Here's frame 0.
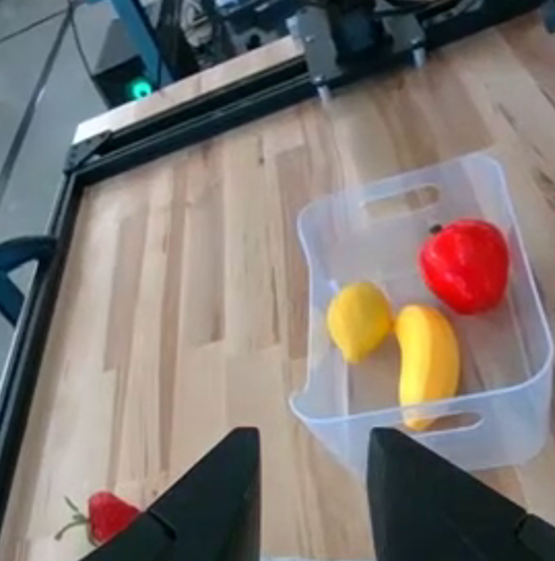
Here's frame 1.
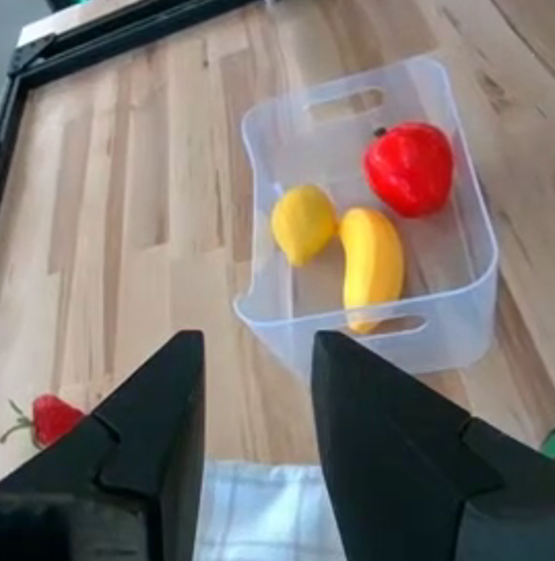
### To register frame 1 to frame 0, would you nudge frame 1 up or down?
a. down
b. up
a

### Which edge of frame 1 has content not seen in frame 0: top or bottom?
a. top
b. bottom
b

